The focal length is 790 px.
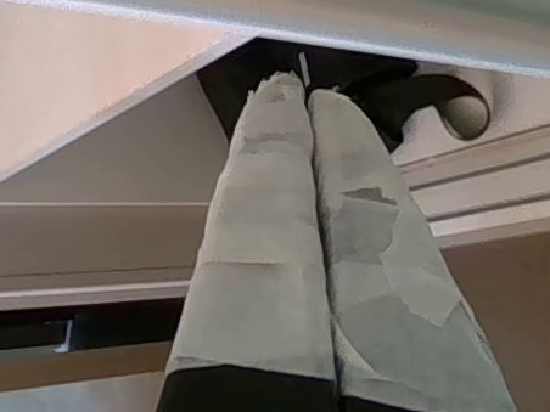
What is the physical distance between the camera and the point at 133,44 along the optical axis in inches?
21.77

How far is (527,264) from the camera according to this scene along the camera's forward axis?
0.93 m

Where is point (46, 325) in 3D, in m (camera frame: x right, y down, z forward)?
(-0.346, 0.179, 1.179)

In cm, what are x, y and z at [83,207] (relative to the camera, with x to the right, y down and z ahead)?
(-26.0, 0.1, 104.6)

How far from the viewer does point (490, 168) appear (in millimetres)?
880

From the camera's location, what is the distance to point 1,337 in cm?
113.2

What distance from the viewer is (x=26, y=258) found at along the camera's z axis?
0.99 m

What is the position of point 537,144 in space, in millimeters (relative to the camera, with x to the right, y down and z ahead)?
(274, -66, 834)

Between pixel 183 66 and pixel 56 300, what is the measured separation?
0.61m

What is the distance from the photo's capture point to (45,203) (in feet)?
3.28

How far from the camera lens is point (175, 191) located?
3.666 ft

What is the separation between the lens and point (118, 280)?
105.5cm

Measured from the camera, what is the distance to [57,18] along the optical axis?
2.181ft
